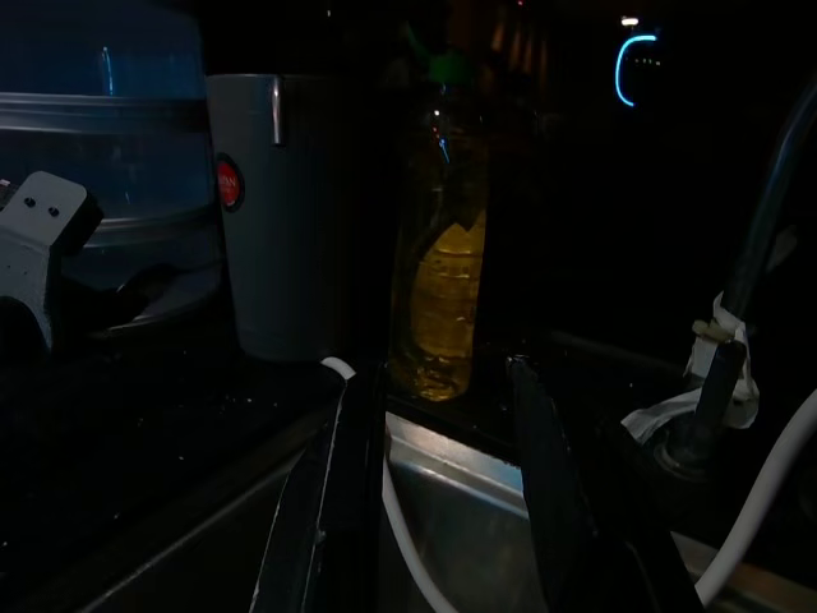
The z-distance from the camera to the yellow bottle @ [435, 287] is 42.1cm.
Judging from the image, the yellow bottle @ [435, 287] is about 26.6cm long.
